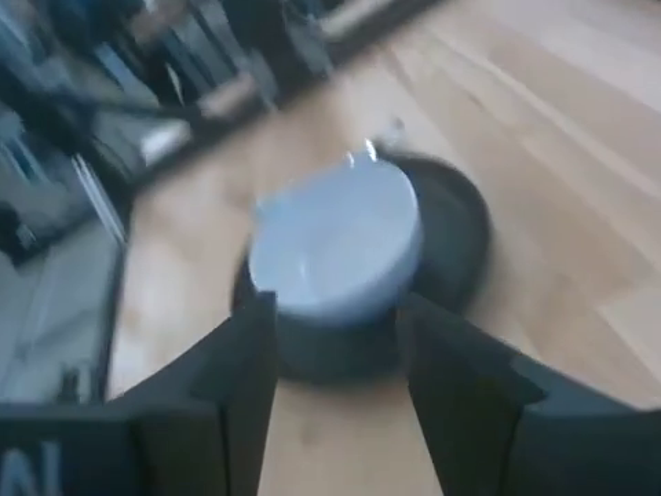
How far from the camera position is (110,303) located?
0.601m

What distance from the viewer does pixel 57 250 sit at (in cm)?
81.4

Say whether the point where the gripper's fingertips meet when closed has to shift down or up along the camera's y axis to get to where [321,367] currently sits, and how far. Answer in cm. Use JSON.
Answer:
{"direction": "down", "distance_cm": 7.3}

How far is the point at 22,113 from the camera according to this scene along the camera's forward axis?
634 mm

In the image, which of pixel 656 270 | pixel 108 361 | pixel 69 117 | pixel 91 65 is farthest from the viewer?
pixel 91 65

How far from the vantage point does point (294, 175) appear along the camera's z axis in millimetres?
584

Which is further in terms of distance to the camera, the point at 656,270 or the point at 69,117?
the point at 69,117

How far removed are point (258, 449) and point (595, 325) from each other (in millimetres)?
294

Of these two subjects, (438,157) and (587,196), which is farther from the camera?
(438,157)

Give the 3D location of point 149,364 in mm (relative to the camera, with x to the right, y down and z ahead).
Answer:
(-205, 132, 492)

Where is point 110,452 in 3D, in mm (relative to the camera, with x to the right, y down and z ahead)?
(-18, 16, 34)

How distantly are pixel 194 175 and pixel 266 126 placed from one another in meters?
0.145

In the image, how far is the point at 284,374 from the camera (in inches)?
13.61

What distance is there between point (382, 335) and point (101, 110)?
586 mm

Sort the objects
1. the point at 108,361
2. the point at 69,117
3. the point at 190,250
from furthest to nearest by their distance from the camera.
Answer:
the point at 69,117 > the point at 190,250 > the point at 108,361

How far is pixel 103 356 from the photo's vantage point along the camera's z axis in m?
0.536

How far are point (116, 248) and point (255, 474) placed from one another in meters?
0.689

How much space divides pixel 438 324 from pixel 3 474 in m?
0.072

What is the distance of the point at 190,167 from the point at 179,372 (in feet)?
2.429

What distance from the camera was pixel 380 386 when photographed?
35.1 centimetres

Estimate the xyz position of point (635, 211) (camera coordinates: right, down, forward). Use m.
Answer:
(0.224, -0.027, 0.344)

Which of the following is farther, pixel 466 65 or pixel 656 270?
pixel 466 65

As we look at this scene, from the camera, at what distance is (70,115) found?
0.664 m

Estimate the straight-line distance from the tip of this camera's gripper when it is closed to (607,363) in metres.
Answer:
0.256

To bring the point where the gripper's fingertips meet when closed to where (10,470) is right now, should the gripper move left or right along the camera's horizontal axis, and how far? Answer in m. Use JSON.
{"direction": "left", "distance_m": 0.029}

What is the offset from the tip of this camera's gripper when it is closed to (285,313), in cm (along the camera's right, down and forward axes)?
(-3.7, 3.1, 22.6)

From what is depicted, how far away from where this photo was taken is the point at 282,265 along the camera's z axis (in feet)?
1.297
